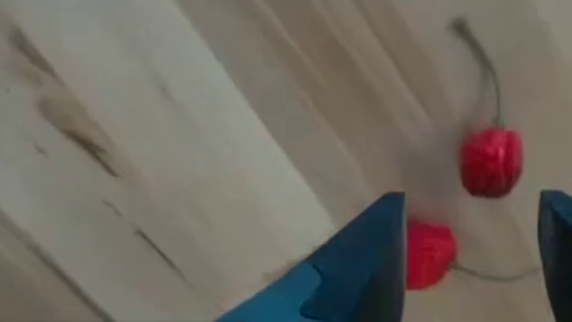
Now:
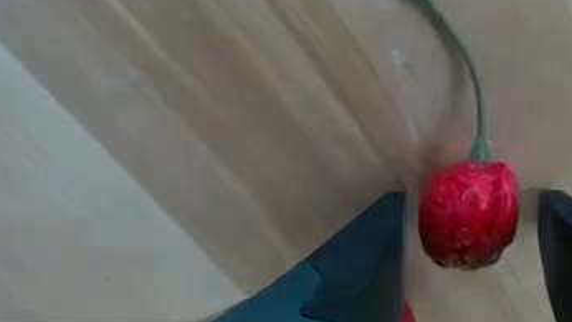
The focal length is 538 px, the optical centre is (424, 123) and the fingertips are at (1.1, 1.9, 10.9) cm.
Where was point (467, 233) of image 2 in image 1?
[490, 174]
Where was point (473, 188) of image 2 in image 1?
[494, 145]
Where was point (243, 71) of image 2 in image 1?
[353, 73]
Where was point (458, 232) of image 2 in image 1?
[484, 173]
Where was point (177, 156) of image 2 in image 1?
[305, 125]
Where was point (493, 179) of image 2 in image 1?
[507, 139]
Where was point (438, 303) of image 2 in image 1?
[471, 225]
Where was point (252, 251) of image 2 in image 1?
[346, 190]
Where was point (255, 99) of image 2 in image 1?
[359, 91]
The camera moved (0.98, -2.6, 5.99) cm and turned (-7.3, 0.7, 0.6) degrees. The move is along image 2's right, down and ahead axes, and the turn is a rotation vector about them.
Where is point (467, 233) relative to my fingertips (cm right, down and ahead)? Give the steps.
Same point in image 1: (490, 174)
Lens distortion: small
With the camera's turn undone = (490, 174) rotated by (7.3, -0.7, -0.6) degrees = (483, 105)
Disparity in y = 105 - 233 = -128 px
Pixels from centre = 105 - 123 = -18 px
Depth = (focal length * move down - pixels from centre * move ahead) / disparity = (538 * (-2.6) - (-18) * 5.99) / (-128) = (-1398.8 - (-107.82)) / (-128) = -1290.98 / (-128) = 10.1 cm
Right of the camera = (x - centre x) * depth / focal length = (467 - 424) * 10.1 / 538 = 0.8 cm
Down from the camera = (y - centre y) * depth / focal length = (233 - 123) * 10.1 / 538 = 2.1 cm
From the fingertips = (right, down, depth) - fingertips = (0.8, 2.1, 10.1) - (1.1, 1.9, 10.9) = (-0.3, 0.2, -0.8) cm
Is that point where the fingertips would close? yes
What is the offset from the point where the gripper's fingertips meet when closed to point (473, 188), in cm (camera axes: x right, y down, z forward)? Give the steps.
Same point in image 1: (494, 145)
Lens distortion: small
With the camera's turn undone = (494, 145) rotated by (7.3, -0.7, -0.6) degrees = (487, 76)
Disparity in y = 76 - 188 = -112 px
Pixels from centre = 76 - 123 = -47 px
Depth = (focal length * move down - pixels from centre * move ahead) / disparity = (538 * (-2.6) - (-47) * 5.99) / (-112) = (-1398.8 - (-281.53)) / (-112) = -1117.27 / (-112) = 10.0 cm
Right of the camera = (x - centre x) * depth / focal length = (473 - 424) * 10.0 / 538 = 0.9 cm
Down from the camera = (y - centre y) * depth / focal length = (188 - 123) * 10.0 / 538 = 1.2 cm
From the fingertips = (right, down, depth) - fingertips = (0.9, 1.2, 10.0) - (1.1, 1.9, 10.9) = (-0.2, -0.7, -0.9) cm
Is that point where the fingertips would close? yes
